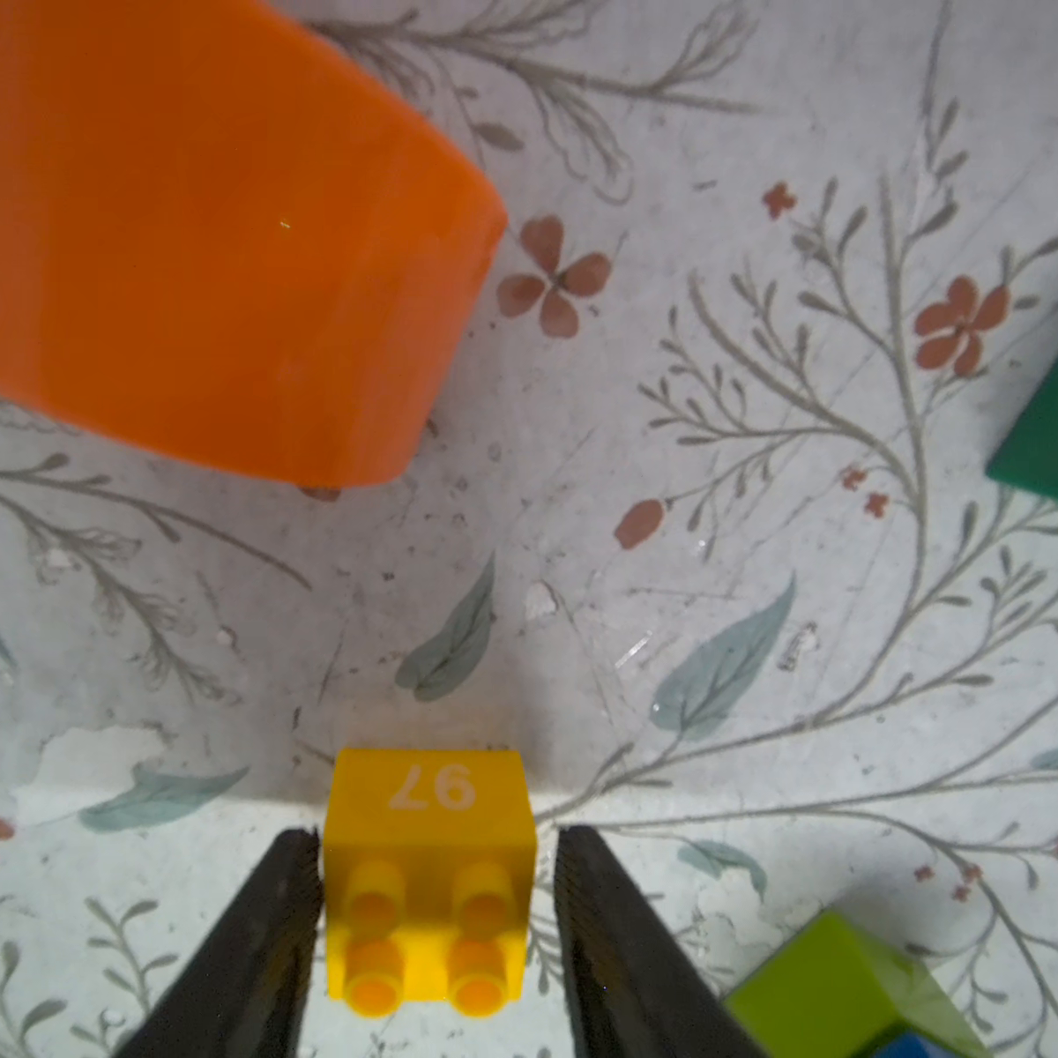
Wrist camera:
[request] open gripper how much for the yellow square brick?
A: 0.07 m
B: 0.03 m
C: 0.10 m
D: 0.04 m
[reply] B
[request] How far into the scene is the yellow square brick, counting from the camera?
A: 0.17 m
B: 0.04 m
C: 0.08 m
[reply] C
